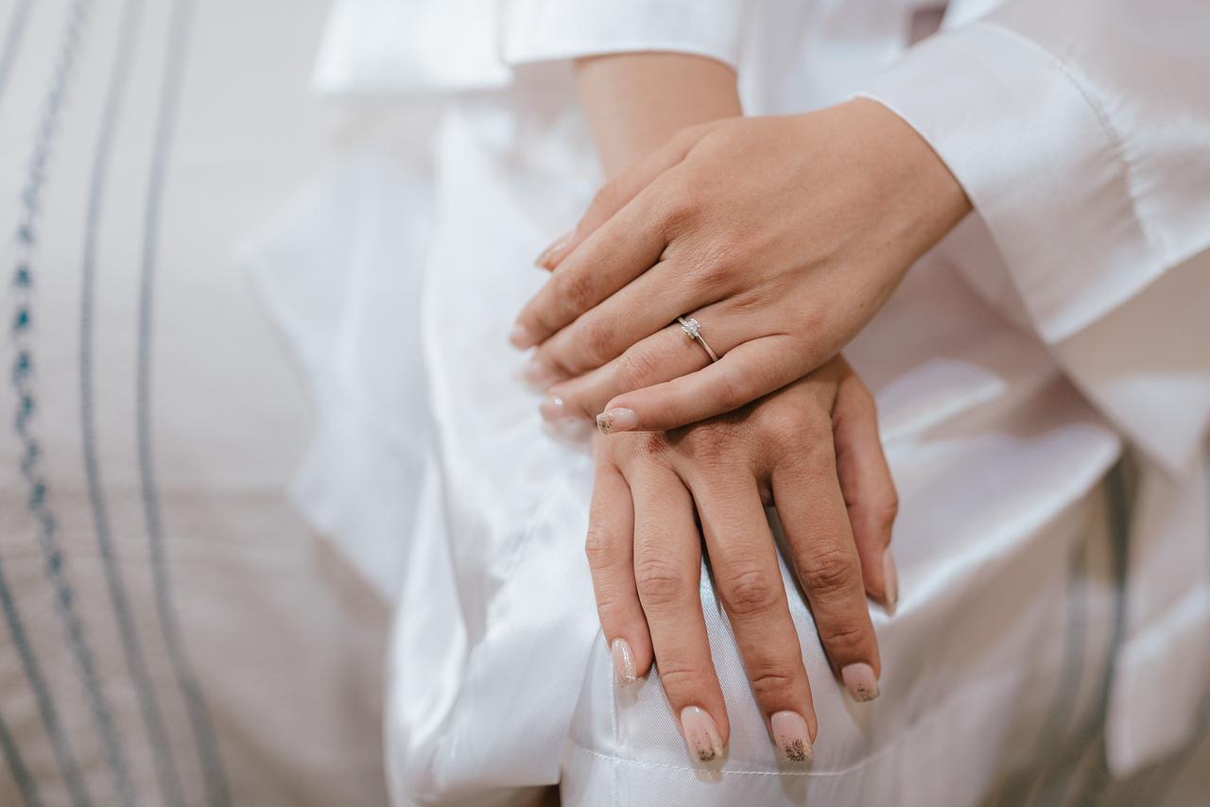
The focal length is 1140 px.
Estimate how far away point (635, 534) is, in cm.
30.5
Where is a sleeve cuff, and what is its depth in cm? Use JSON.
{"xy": [1029, 169], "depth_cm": 33.3}
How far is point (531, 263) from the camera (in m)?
0.384
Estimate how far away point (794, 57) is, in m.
0.419
